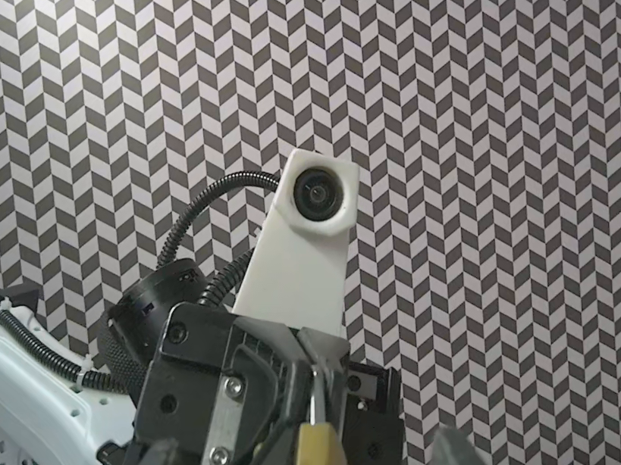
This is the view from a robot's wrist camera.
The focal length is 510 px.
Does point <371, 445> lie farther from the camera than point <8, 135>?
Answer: no
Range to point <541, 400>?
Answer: Looks like 785 mm.
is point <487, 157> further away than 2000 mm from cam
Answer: no
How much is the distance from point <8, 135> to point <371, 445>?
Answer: Roughly 642 mm in a straight line.
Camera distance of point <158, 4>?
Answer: The camera is 643 mm from point <158, 4>.
